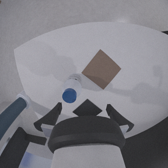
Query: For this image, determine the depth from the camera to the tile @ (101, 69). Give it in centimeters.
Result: Maybe 25.3 centimeters.
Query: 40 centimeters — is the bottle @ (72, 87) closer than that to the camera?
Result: Yes
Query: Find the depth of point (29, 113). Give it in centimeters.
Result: The camera is 114.9 centimeters from point (29, 113).
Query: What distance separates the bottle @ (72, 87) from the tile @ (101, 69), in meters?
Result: The distance is about 0.134 meters.
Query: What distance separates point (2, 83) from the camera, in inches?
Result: Roughly 36.4 inches from the viewpoint.
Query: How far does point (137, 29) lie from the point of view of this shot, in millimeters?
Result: It's 195 millimeters away.
